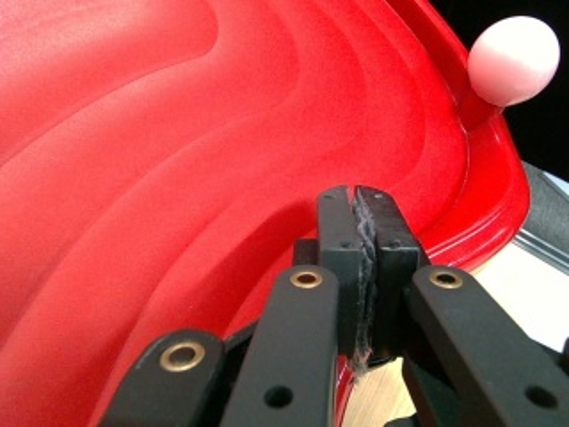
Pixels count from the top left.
(1) Using depth, how far is pixel x=546, y=228 from pixel x=384, y=338 in mm? Roughly is fine. Leave out the unit.
Solution: 1594
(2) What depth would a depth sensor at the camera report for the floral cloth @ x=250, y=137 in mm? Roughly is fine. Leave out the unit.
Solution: not in the image
(3) Give the 3D distance separating the small pink ball knob @ x=514, y=59 and pixel x=466, y=237. I need it in mm. Roughly is fine. Leave out the unit.
Solution: 70
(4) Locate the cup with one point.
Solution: not in the image
